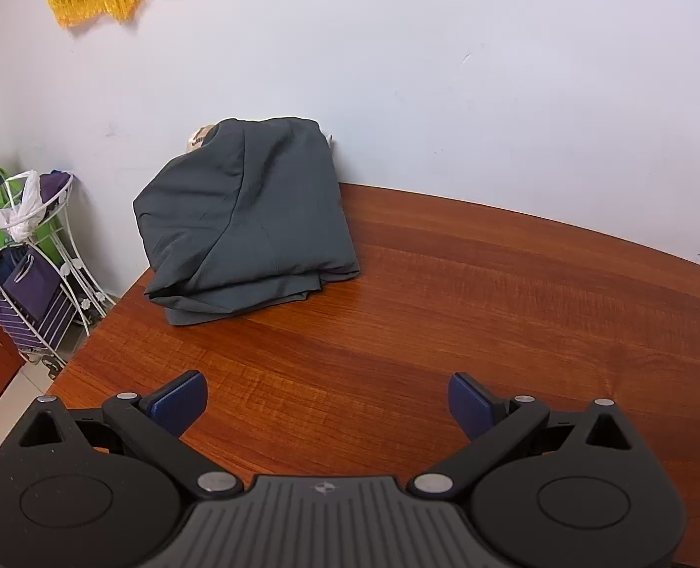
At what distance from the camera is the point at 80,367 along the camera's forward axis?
40.7 cm

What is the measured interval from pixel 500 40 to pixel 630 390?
0.538 m

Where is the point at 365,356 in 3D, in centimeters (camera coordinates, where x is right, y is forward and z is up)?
(1.9, 42.6, -8.5)

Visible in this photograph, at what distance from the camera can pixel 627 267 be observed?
510 millimetres

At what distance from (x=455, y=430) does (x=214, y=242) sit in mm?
349

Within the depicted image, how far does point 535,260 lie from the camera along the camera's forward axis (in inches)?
20.85

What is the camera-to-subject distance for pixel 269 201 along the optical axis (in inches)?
18.26

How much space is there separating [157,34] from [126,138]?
34.1cm

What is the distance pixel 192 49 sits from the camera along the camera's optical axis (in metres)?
0.603

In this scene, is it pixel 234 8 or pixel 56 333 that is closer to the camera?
pixel 234 8

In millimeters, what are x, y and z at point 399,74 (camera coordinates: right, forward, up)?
(90, 553, 356)

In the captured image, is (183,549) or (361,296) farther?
(361,296)

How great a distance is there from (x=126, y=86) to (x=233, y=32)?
363mm

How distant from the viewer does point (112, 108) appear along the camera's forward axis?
0.761 meters

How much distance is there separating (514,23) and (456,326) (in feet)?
1.555

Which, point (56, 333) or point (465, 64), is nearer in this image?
point (465, 64)

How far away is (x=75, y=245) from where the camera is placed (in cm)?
113.0

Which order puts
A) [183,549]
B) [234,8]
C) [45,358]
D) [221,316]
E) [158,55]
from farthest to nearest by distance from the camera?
[45,358], [158,55], [234,8], [221,316], [183,549]

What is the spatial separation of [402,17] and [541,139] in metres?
0.310

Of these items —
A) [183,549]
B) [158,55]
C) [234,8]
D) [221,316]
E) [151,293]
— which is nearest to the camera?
[183,549]

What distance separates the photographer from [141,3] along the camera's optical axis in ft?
1.734

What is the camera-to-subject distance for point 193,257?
40.7 cm

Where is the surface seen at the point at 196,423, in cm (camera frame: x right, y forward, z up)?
(-16.8, 36.2, -15.5)
